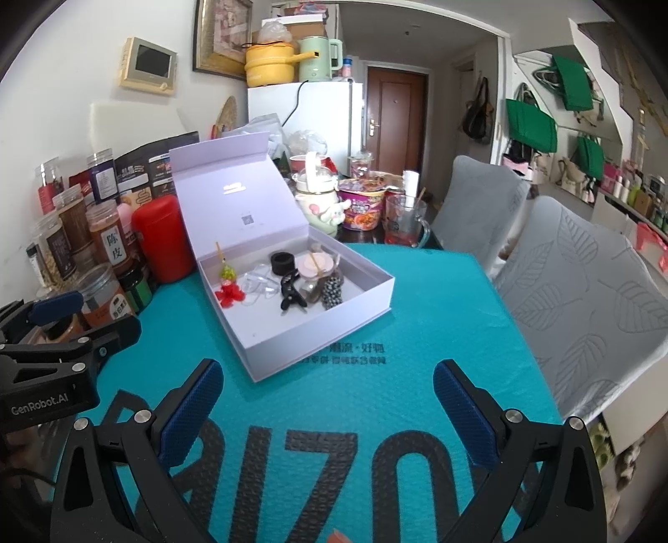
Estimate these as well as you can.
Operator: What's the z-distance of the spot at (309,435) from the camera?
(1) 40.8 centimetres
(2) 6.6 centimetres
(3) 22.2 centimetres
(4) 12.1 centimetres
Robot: 3
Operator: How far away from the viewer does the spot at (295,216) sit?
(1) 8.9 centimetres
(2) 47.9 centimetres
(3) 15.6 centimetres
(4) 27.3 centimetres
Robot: 2
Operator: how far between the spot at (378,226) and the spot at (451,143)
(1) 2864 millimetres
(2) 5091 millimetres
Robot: 1
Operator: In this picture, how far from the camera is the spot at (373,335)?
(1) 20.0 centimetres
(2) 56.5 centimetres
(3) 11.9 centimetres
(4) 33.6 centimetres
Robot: 4
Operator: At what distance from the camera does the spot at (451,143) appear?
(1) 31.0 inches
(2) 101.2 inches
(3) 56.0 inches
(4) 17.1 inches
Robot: 2
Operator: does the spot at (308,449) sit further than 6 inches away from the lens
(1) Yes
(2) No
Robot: 1
